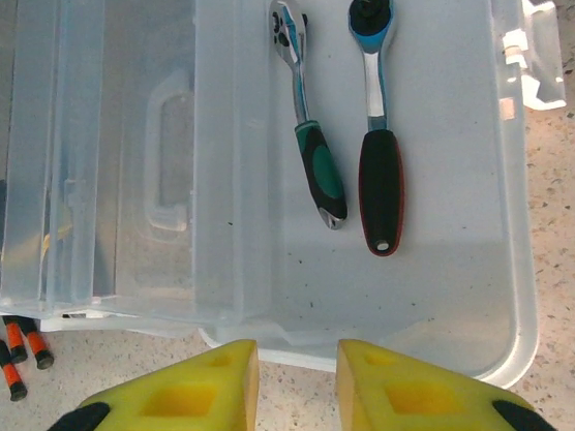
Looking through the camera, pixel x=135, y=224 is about 36.6 cm away.
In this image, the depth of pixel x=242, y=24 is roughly 24.9 cm.
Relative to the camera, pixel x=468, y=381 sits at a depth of 6.9 cm.
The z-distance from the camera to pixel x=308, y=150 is 23.6 cm.
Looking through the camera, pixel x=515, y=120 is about 13.0 cm away.
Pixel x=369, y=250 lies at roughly 23.1 cm from the camera.
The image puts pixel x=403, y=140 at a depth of 22.4 cm.
